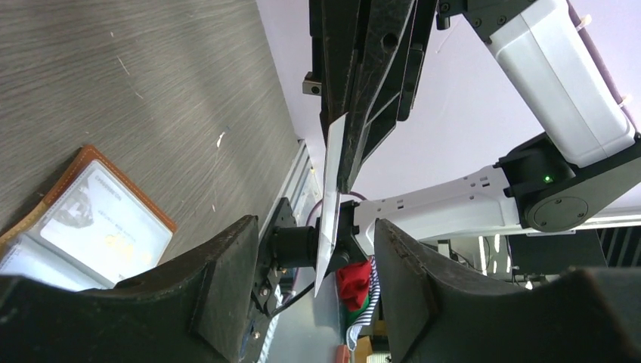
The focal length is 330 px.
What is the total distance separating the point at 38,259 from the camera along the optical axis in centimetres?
18.3

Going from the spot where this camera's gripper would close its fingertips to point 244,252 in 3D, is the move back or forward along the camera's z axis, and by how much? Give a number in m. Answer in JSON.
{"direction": "back", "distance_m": 0.029}

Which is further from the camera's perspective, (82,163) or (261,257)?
(261,257)

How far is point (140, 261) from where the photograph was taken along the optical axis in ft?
0.820

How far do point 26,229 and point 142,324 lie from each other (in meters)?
0.195

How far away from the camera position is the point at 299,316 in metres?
0.591

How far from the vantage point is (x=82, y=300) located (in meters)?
0.043

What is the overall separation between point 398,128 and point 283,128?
0.810 feet

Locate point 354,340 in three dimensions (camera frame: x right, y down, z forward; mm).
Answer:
(91, 422, 875)

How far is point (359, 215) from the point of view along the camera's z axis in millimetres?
451

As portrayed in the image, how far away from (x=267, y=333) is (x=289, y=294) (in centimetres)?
9.7

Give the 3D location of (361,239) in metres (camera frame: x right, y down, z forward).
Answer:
(0.055, 0.074, 0.433)

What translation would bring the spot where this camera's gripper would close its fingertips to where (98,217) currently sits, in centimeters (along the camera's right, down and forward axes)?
(-14.8, 0.5, 7.0)

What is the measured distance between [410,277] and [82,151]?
24.1 centimetres

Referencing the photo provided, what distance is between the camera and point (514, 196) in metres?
0.358

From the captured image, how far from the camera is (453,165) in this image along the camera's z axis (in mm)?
725

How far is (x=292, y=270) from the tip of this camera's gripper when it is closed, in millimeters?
438

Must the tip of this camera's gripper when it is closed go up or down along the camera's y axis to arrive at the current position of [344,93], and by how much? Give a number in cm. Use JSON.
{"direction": "up", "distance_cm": 6.5}

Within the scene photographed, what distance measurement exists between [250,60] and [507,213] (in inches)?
16.84

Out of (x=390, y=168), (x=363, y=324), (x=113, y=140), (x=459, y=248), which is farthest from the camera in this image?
(x=459, y=248)

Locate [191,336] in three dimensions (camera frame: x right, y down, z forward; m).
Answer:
(-0.028, 0.034, 0.072)

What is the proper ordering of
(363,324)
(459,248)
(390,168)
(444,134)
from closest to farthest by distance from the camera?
(444,134), (390,168), (363,324), (459,248)

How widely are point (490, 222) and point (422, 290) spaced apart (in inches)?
13.89

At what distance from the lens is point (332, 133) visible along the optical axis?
0.169m

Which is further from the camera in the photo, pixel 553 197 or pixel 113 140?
pixel 553 197

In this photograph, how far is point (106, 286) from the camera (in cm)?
22.4

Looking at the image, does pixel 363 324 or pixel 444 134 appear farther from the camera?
pixel 363 324
